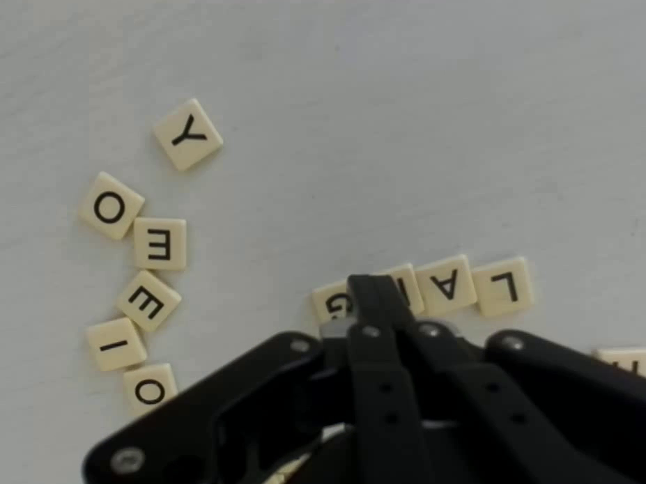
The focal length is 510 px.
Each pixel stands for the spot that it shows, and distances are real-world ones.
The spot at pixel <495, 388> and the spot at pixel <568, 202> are 4 in apart.
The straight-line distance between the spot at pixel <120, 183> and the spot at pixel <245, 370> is 4 in.
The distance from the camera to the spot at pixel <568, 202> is 7 in.
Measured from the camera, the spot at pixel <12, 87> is 7 in away.
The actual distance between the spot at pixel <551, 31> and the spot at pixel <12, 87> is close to 7 in.
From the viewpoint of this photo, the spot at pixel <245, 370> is 4 in away.
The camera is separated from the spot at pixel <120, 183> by 7 in.
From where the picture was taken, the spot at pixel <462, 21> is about 7 in away.
